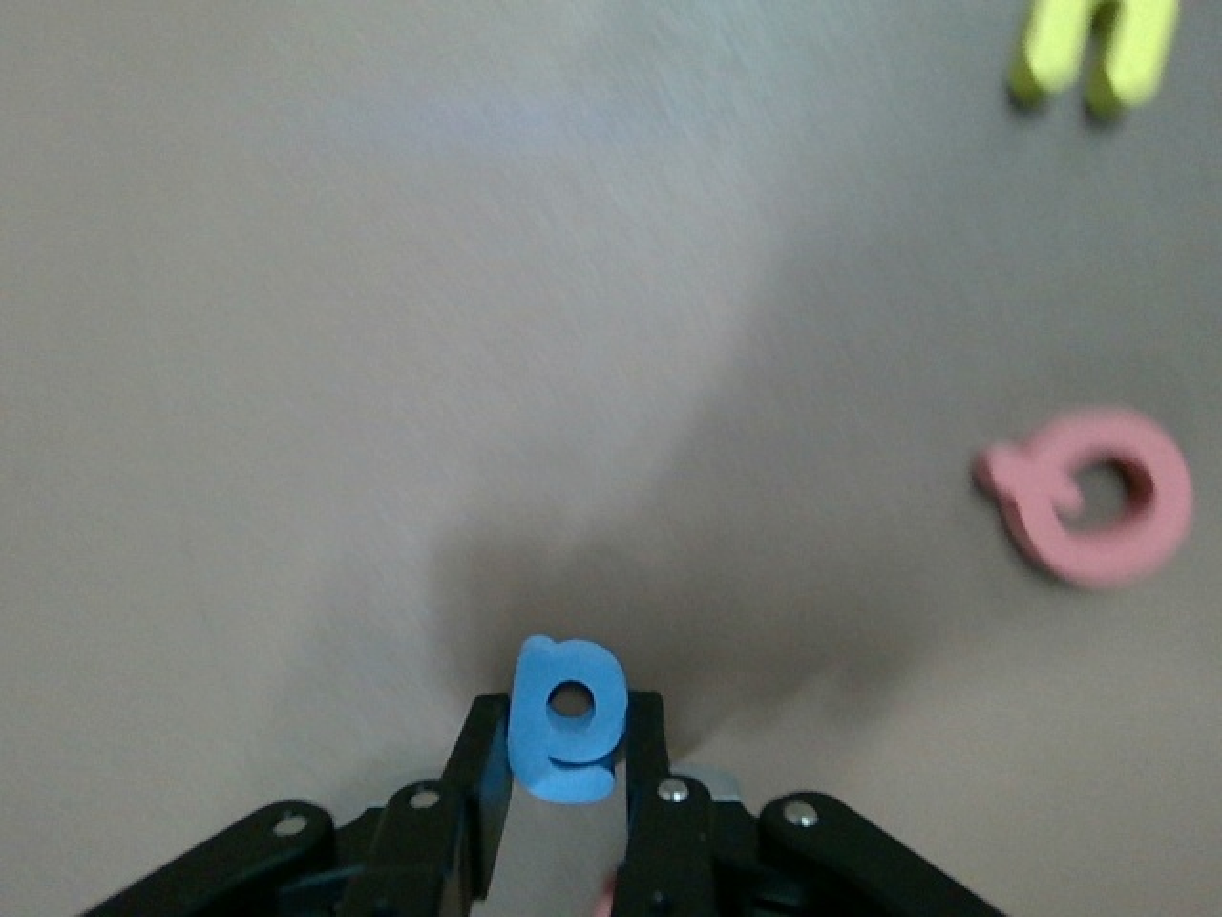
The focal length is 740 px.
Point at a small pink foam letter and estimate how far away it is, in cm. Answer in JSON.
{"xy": [1028, 476], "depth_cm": 14.1}
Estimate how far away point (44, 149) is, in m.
0.153
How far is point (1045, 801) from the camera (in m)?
0.156
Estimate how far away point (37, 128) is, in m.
0.153
